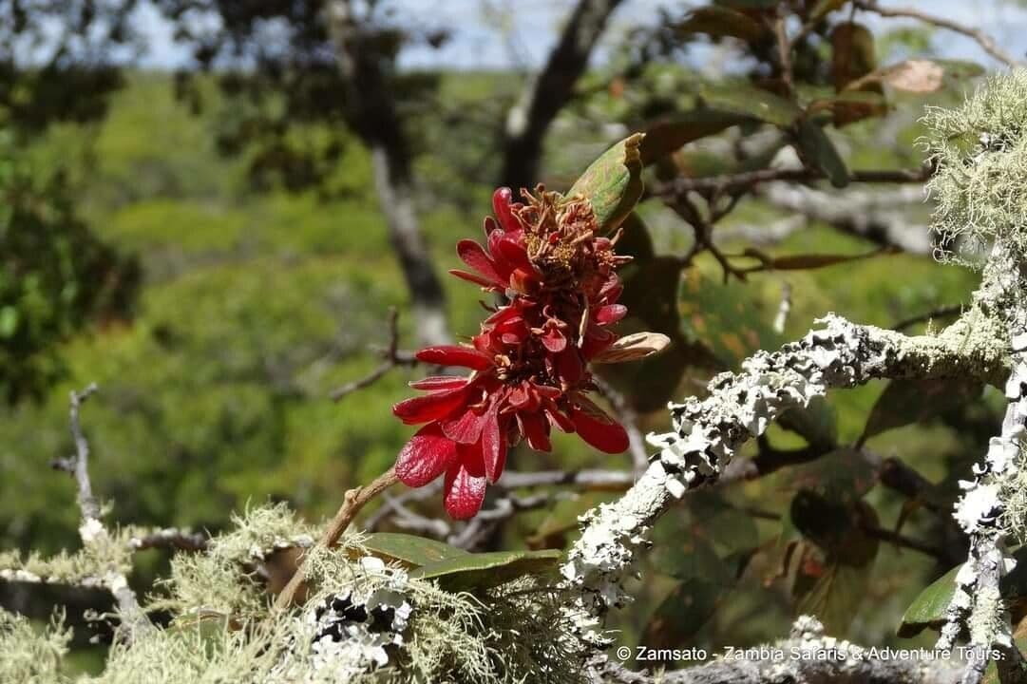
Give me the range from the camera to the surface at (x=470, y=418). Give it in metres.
approximately 0.387 m

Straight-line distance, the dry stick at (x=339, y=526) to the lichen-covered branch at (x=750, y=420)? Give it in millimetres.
approximately 108 mm

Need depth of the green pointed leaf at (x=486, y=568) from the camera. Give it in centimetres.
approximately 37.2 cm

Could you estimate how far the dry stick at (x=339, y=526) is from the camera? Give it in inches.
approximately 15.3 in

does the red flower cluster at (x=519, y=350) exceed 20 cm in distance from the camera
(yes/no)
yes

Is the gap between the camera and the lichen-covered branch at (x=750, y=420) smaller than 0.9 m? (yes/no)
yes

